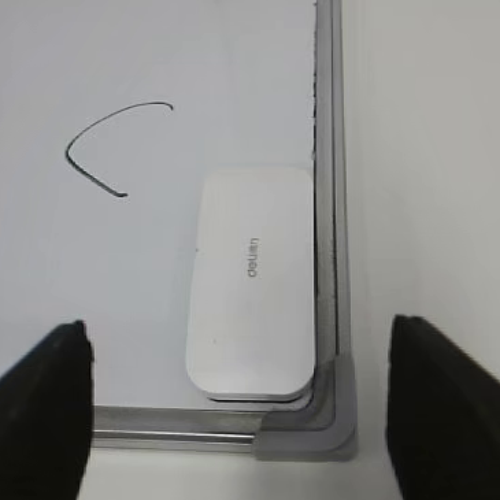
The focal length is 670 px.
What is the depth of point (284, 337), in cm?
33.6
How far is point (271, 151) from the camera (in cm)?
41.1
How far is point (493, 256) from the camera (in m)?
0.370
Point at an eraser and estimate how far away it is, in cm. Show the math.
Pixel: (252, 281)
Edges: (191, 284), (313, 284)
Apparent size = 313 − 191 = 122 px
Real size ≈ 6.5 cm
Distance from the camera = focal length × real size / apparent size = 670 × 6.5 / 122 = 35.7 cm
